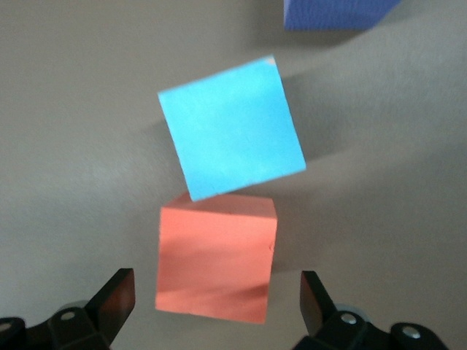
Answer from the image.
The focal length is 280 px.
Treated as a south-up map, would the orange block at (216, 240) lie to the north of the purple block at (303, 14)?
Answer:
Yes.
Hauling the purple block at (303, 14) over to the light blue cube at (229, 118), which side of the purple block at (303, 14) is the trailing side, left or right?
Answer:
Right.
